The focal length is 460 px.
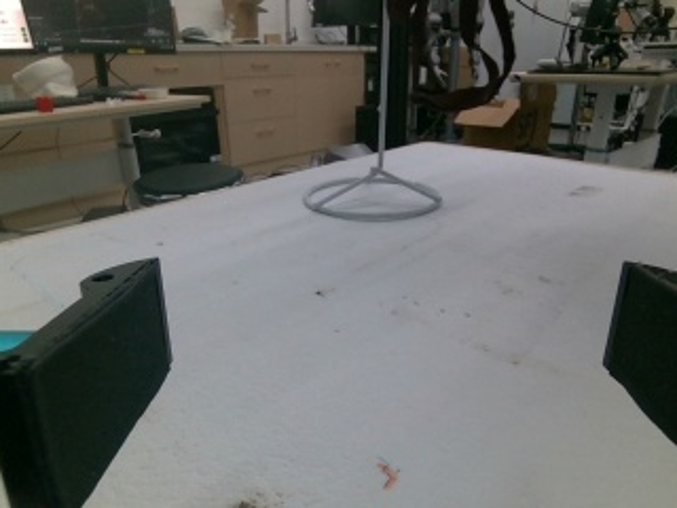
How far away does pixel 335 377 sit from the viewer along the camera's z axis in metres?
0.213

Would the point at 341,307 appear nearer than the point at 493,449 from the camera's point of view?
No

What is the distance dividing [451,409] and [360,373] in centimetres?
4.4

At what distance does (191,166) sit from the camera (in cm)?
146.8

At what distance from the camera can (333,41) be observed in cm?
339.4

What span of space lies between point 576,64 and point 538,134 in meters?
0.430

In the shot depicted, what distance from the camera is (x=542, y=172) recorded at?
56.1 cm

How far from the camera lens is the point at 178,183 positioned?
129.3 centimetres

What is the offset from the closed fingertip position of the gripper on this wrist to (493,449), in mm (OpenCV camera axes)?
(48, 66, 58)

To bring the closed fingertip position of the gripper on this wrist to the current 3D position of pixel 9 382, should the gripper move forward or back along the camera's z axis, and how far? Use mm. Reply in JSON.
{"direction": "back", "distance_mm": 63}

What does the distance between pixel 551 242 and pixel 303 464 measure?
276 millimetres

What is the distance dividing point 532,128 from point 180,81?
1898mm

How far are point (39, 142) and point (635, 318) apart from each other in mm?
2447

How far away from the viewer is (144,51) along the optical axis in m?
1.826

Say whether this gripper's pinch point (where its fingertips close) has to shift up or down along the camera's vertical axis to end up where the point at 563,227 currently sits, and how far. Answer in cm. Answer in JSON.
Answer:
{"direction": "up", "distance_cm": 3.0}

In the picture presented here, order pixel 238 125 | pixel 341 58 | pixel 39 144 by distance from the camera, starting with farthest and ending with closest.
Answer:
pixel 341 58 → pixel 238 125 → pixel 39 144

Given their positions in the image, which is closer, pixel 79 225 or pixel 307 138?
pixel 79 225

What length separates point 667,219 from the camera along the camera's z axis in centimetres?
40.5

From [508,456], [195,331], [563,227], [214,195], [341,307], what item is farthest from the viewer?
[214,195]

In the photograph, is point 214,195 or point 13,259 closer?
point 13,259

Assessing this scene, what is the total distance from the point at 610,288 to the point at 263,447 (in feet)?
0.774

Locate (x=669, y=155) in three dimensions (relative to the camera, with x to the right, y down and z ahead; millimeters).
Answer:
(2107, -626, 2886)

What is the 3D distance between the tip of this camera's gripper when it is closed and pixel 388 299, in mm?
167

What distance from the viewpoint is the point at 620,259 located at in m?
0.327

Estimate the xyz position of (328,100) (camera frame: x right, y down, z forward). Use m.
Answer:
(-0.066, -1.085, 3.248)

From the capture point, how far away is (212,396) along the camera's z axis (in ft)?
0.662

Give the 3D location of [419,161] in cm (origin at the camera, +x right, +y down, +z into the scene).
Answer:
(11.1, -12.5, 62.6)
